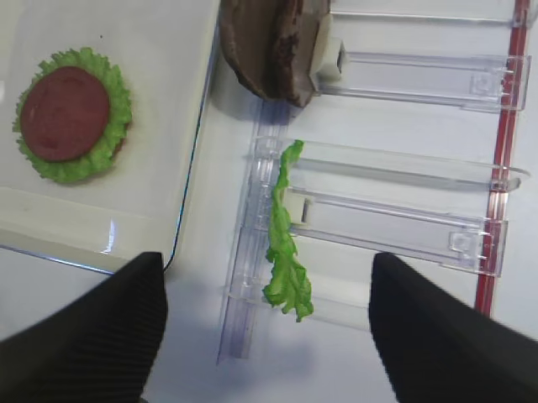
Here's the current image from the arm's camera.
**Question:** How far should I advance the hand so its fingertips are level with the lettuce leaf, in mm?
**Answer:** ~84 mm.

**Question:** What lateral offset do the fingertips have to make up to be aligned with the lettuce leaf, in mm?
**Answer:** Right by 9 mm.

